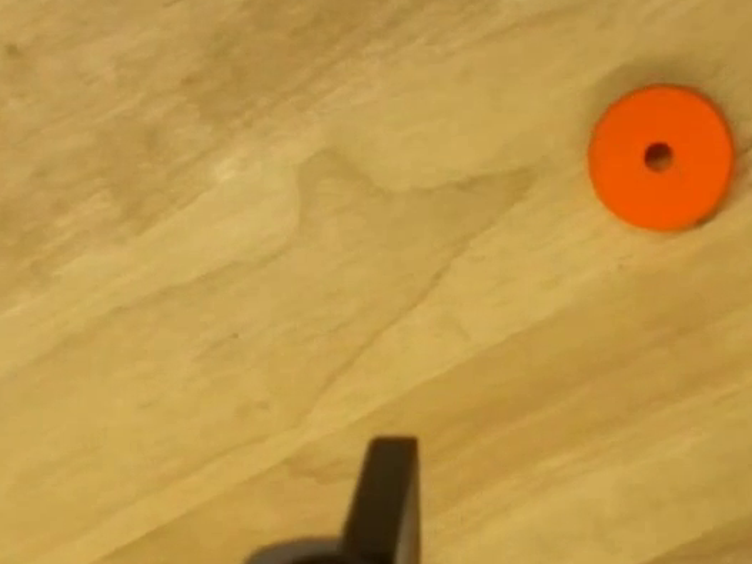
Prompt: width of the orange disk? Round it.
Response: About 0.04 m

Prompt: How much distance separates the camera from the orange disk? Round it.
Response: About 0.27 m

